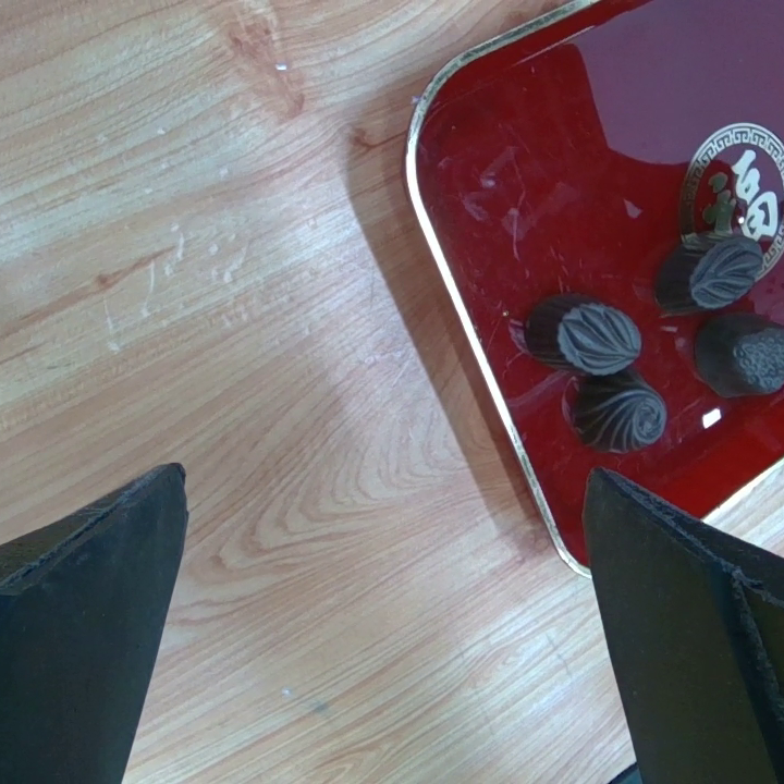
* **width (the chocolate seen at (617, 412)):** 0.03 m
